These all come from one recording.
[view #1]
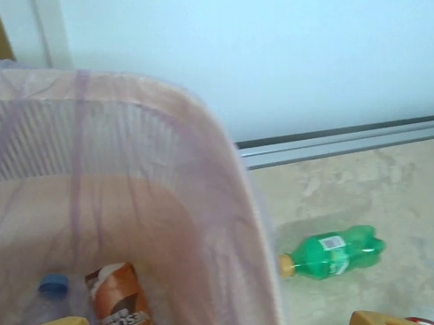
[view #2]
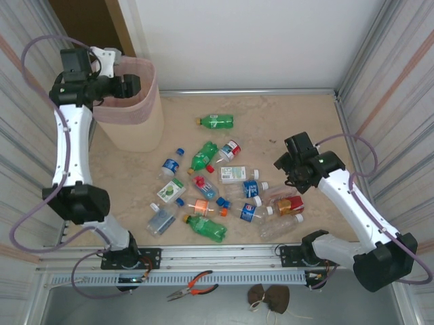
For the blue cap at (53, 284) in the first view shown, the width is three centimetres.
